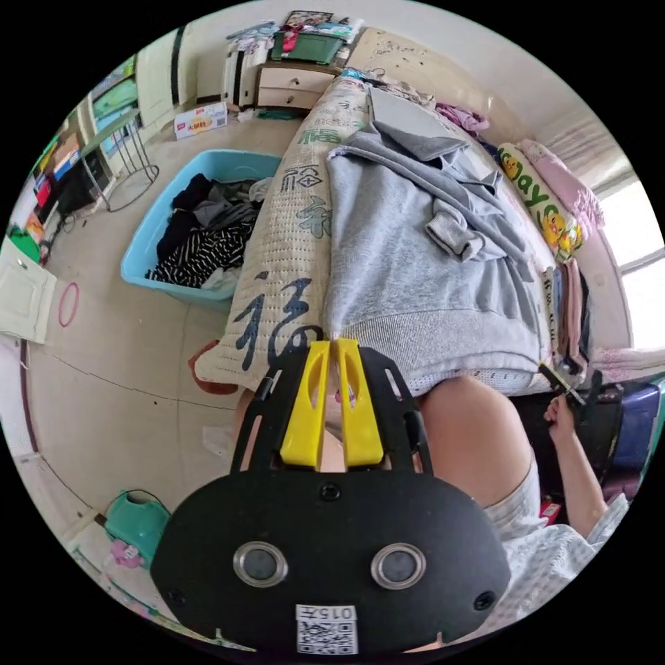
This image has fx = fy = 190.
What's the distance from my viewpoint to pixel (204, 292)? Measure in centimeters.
~36.4 cm
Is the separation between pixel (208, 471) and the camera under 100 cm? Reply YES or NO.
YES
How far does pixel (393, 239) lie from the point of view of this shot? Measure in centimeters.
~22.3 cm
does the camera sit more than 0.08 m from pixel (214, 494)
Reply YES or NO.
NO
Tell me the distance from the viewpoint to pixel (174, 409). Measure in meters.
~0.528 m
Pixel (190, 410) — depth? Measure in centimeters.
~54.7 cm
